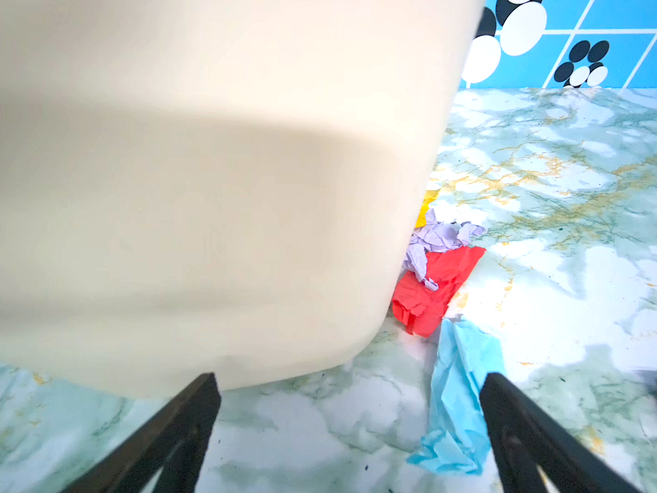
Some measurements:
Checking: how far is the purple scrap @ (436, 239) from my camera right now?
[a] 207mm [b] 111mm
a

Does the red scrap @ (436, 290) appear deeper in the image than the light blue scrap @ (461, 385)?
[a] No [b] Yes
b

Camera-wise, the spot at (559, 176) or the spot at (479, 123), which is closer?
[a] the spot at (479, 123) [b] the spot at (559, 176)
b

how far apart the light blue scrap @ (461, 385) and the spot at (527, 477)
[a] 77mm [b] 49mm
a

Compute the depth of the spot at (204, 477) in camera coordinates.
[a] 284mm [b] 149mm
b

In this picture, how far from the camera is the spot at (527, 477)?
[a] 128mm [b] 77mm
b

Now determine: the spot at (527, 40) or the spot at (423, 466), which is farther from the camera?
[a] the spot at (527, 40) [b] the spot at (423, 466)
a

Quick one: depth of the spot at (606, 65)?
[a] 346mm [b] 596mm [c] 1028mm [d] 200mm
a

